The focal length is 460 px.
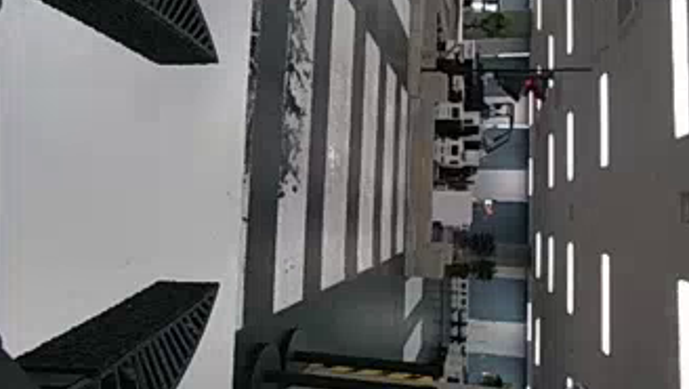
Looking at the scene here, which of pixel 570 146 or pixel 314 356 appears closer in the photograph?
pixel 314 356

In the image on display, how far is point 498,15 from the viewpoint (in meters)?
12.25

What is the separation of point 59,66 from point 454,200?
28.641 feet

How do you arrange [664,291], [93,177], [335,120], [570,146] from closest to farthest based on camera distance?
[93,177]
[335,120]
[664,291]
[570,146]

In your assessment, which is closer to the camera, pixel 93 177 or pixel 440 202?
pixel 93 177

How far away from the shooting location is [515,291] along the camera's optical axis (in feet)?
46.10

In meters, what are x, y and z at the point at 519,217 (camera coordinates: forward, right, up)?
(13.303, 5.232, -0.685)

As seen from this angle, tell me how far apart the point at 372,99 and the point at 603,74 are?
353.2 centimetres

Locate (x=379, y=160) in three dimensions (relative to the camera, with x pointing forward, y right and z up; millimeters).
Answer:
(4843, 375, 363)

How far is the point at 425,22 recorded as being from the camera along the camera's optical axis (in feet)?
22.92

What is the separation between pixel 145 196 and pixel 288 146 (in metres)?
2.17

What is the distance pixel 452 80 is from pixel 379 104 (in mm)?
4695

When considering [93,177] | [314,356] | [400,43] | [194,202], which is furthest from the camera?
[400,43]

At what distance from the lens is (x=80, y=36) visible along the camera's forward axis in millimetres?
395

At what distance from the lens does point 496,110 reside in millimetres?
11516

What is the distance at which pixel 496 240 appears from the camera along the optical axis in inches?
534.39

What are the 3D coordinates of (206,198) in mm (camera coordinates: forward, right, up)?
(582, -170, -4)

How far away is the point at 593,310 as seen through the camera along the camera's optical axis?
6.33 metres

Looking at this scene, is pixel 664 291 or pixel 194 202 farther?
pixel 664 291

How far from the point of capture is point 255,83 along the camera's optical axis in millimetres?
2223

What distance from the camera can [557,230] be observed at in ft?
30.59

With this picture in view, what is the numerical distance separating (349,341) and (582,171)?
16.926 ft

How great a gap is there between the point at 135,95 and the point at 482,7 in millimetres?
13631
